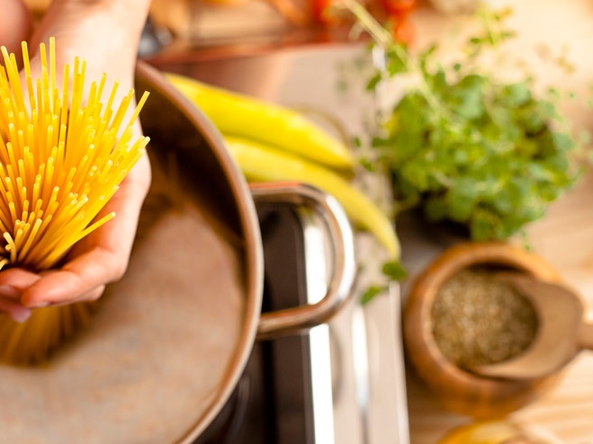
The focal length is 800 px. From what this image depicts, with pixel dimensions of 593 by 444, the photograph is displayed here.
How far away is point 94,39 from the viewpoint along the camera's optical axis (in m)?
0.41

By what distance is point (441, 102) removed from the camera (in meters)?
0.59

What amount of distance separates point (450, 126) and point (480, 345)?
170mm

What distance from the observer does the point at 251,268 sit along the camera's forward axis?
1.33 feet

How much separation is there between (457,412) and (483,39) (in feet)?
0.92

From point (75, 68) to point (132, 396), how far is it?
0.23 m

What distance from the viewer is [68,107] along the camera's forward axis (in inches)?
12.9

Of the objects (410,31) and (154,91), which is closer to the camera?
(154,91)

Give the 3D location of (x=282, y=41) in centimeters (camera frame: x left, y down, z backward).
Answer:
(1, -16, -73)

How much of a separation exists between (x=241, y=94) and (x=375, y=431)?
28 centimetres

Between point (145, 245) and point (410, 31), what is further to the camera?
point (410, 31)

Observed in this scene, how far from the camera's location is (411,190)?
62 centimetres

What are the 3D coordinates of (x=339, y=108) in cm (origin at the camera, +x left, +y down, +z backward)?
(-3, -9, -65)

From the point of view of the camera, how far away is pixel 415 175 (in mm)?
574

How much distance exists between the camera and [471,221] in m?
0.61

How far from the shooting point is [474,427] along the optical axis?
1.97 ft

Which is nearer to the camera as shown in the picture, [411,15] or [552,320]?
[552,320]

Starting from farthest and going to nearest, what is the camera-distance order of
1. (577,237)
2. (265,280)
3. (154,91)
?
(577,237), (265,280), (154,91)

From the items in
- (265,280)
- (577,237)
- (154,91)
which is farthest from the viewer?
(577,237)

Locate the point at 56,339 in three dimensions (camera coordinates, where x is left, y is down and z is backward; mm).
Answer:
(144, 71, -470)

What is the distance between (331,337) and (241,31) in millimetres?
303

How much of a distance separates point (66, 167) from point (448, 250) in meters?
0.38

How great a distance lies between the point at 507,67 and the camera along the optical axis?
0.72 meters
